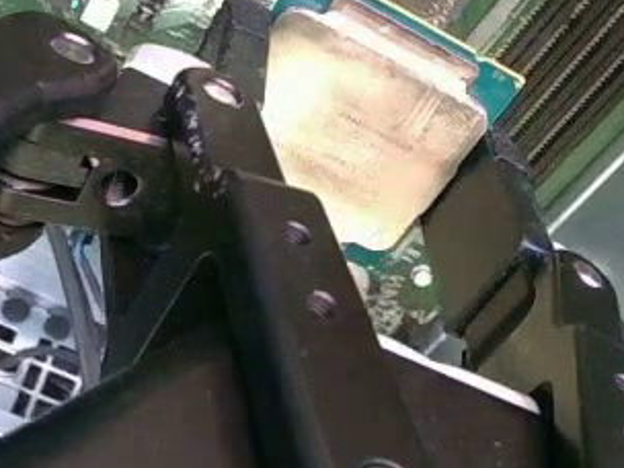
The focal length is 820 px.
### Which is nearest the camera out of the point at 19,54 and the point at 579,249? Use a full sentence.
Of the point at 579,249 and the point at 19,54, the one nearer the lens is the point at 19,54.

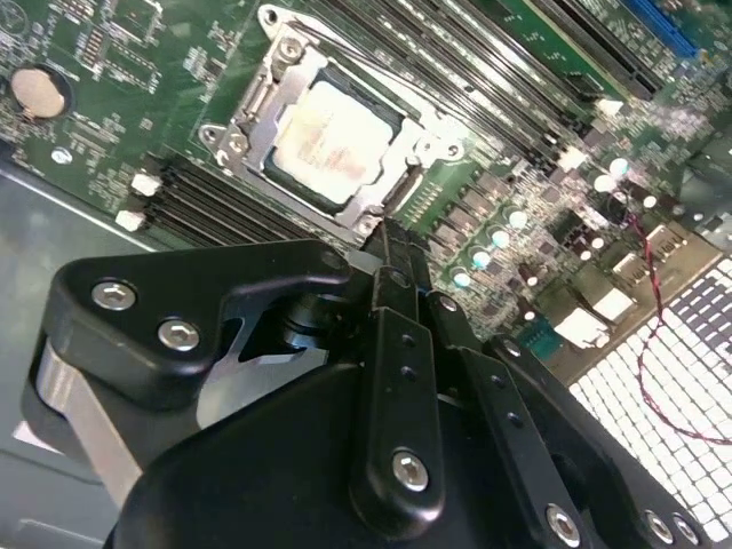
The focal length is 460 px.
### Which is nearest the camera out of the point at 70,195 and the point at 342,445? Use a full sentence.
Of the point at 342,445 and the point at 70,195, the one nearer the lens is the point at 342,445.

